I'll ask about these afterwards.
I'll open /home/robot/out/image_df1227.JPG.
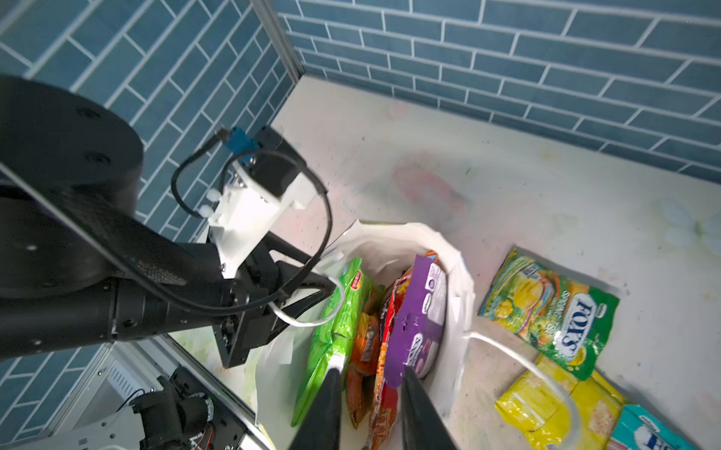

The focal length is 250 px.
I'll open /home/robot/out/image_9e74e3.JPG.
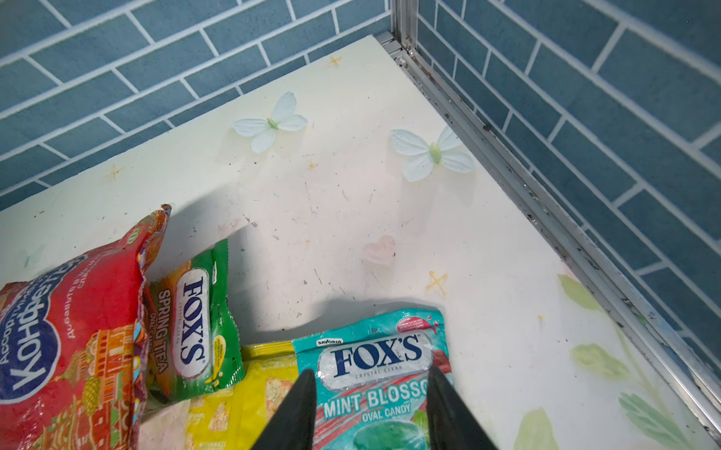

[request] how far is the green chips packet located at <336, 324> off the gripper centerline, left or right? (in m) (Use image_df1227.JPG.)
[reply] left 0.035
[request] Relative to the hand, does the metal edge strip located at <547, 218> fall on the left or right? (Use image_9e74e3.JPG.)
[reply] right
